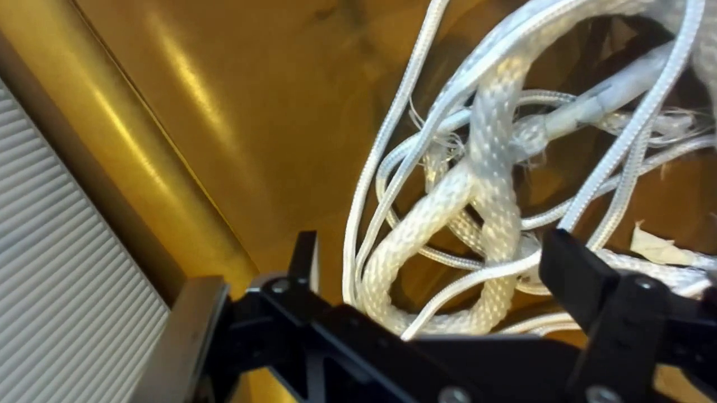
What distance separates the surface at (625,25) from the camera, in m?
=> Approx. 0.17 m.
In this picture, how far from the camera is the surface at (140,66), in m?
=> Approx. 0.22 m.
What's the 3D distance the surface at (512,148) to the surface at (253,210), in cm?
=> Approx. 16 cm.
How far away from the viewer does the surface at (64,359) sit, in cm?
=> Approx. 24 cm.
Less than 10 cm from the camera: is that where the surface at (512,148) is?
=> No.
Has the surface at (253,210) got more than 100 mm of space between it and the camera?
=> Yes.
